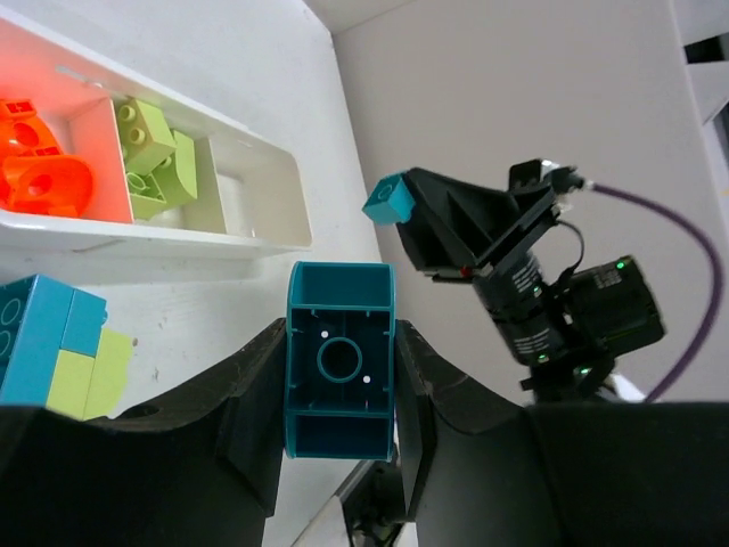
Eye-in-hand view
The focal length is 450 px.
How far back from the lens is pixel x=614, y=342? Round it. 35 centimeters
how far away is pixel x=96, y=225 from pixel x=666, y=106
Round it. 81 centimeters
How much more depth does pixel x=300, y=206 have than pixel x=243, y=496? Round it. 34 centimeters
Estimate the camera's range to pixel x=666, y=106. Round it. 69 centimeters
